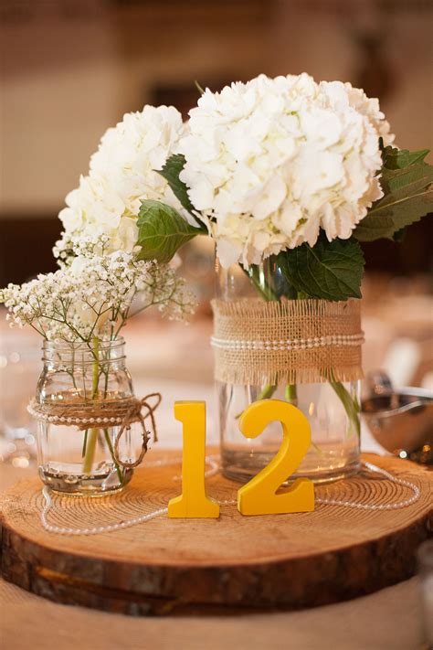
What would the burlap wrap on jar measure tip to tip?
Approx. 13 cm
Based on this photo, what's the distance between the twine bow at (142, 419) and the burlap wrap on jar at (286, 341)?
Approx. 14 cm
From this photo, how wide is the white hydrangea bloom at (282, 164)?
Approx. 16 cm
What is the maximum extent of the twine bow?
Approx. 6 cm
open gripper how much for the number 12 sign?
Approx. 10 cm
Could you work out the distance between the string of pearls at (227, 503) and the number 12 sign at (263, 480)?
Approx. 5 cm
